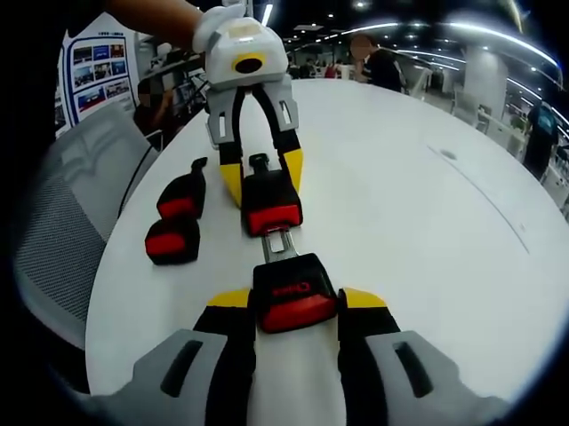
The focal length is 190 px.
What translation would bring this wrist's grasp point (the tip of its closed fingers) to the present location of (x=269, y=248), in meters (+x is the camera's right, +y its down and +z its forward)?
(-0.021, -0.028, 0.031)

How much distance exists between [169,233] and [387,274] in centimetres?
18.5

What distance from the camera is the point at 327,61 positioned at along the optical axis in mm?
4326

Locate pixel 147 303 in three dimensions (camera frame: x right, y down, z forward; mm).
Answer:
(-129, 85, 116)

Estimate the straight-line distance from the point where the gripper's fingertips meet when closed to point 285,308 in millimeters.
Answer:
30

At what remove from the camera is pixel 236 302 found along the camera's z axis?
0.09 m

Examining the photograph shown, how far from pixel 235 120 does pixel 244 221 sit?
10.7cm

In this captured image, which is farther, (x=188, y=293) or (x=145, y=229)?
(x=145, y=229)

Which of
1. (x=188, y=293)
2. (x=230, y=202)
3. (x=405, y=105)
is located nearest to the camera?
(x=188, y=293)

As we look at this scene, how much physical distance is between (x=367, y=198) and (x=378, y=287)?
10.3cm

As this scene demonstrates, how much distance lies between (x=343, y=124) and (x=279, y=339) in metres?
0.41

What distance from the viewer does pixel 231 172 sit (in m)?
0.18

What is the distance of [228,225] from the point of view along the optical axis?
181 millimetres

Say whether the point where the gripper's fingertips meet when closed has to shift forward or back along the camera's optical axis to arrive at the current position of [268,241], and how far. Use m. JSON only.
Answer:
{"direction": "forward", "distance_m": 0.037}

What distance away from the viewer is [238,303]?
0.280ft

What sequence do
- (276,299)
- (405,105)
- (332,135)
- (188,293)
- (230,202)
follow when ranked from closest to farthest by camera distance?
(276,299)
(188,293)
(230,202)
(332,135)
(405,105)

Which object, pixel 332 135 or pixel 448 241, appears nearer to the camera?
pixel 448 241

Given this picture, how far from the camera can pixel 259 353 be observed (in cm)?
9.4

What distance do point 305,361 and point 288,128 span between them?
0.21 meters

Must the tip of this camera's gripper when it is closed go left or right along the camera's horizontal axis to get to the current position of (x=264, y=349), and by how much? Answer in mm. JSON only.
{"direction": "left", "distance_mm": 21}

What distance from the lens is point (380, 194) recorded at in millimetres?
196

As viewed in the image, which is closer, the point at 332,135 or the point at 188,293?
the point at 188,293

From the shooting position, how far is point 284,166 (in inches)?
7.87

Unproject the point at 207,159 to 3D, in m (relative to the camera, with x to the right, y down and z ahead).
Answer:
(-0.146, -0.088, 0.301)

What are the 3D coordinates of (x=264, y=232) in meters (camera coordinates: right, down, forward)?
(-0.023, 0.021, 0.166)

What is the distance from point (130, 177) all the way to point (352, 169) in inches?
16.36

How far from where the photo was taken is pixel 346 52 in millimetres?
3953
